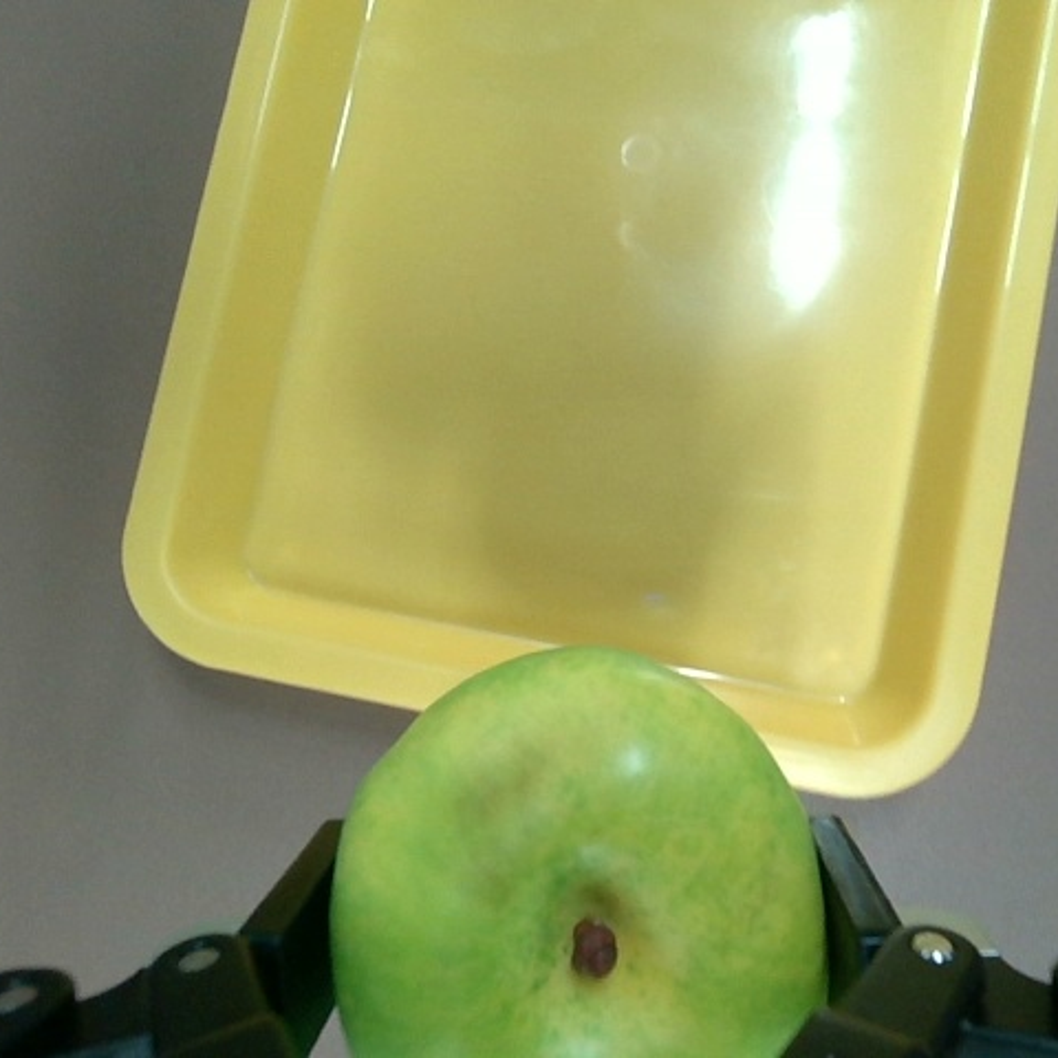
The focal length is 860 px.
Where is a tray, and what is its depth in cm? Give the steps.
Location: (217, 373)
Opposite edges: (189, 267), (1025, 409)
Size in the image = sqrt((1025 - 189)^2 + (409 - 267)^2) = 848 px
Real size ≈ 25.9 cm
Depth = focal length * real size / size in the image = 860 * 25.9 / 848 = 26.3 cm
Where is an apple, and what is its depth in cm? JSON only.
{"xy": [578, 878], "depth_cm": 10.9}
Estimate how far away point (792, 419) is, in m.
0.282
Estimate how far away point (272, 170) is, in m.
0.269
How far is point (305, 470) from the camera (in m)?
0.283
